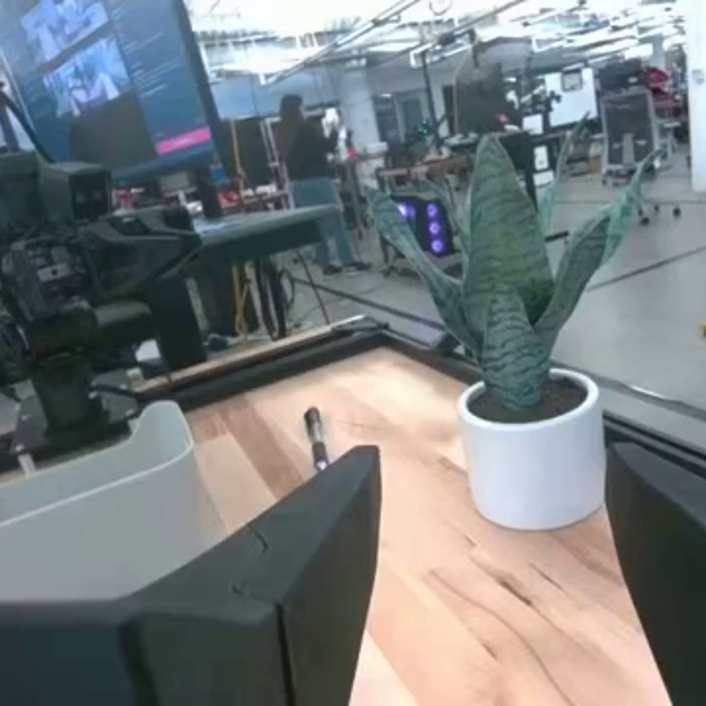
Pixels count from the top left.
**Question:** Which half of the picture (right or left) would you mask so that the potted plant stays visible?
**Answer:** Left

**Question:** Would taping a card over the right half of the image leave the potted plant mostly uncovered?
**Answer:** No

